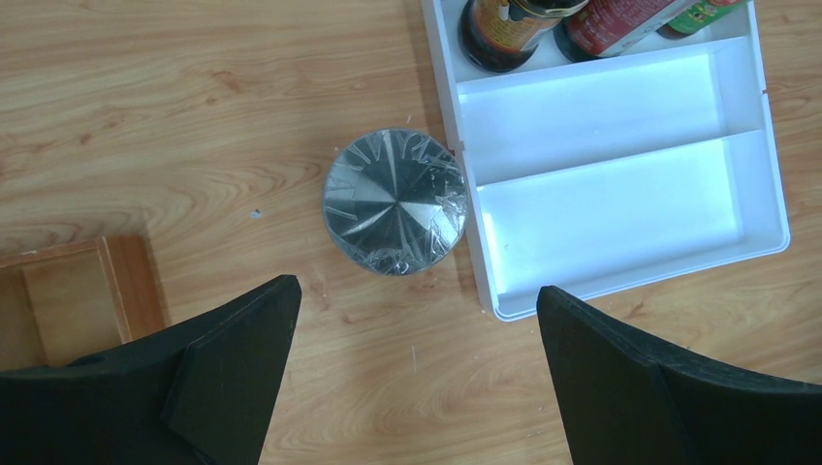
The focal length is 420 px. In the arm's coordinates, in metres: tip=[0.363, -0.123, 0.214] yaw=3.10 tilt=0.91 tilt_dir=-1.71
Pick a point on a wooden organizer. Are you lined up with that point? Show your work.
Wooden organizer: at (78, 290)
Spot straight below the gripper: (404, 279)
Error right in the image ≈ -0.233 m
Error up in the image ≈ -0.023 m
Image right, in the arm's axes = (cos(yaw), sin(yaw)) = (cos(3.10), sin(3.10)) = (-0.999, 0.042)
Image up, in the arm's axes = (-sin(yaw), cos(yaw)) = (-0.042, -0.999)
Move = error right * image right + error up * image up = -0.233 * (-0.999, 0.042) + (-0.023) * (-0.042, -0.999) = (0.234, 0.013) m
Target = tip + move = (0.363, -0.123) + (0.234, 0.013) = (0.597, -0.110) m
Length of the move = sqrt(0.234^2 + 0.013^2) = 0.234 m
Lined up (within 0.02 m)? 0.234 >= 0.02, so no
